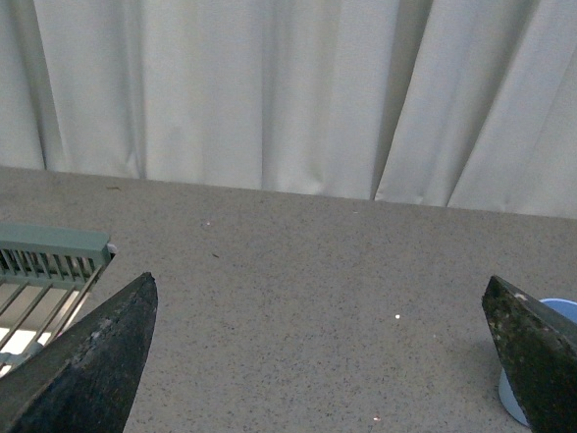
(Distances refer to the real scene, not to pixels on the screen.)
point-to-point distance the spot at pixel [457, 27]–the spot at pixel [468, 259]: 32 centimetres
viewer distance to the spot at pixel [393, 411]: 37 centimetres
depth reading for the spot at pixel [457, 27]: 52 centimetres
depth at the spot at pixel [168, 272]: 50 centimetres
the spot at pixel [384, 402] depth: 37 centimetres
